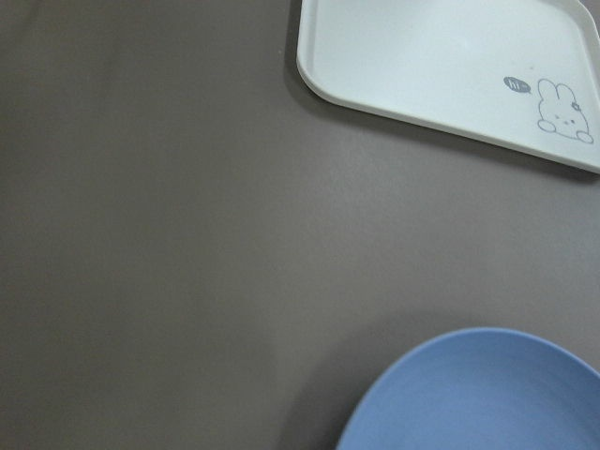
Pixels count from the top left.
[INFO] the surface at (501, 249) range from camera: 31.0 centimetres.
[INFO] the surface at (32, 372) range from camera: 20.2 centimetres.
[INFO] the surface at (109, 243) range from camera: 23.5 centimetres.
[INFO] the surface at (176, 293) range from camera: 23.5 centimetres.
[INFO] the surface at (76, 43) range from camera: 27.6 centimetres.
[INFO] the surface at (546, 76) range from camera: 40.4 centimetres.
